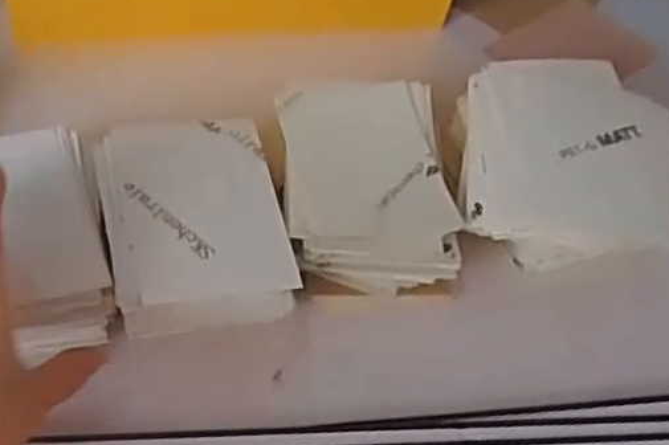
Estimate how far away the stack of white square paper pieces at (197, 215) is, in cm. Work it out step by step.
Edge pixels: (182, 122), (214, 327)
Actual size ≈ 11.3 cm
Apparent size = √((214 − 182)² + (327 − 122)²) = 207 px
Focal length ≈ 880 px
Distance from the camera = focal length × actual size ÷ apparent size = 880 × 11.3 ÷ 207 = 48.0 cm
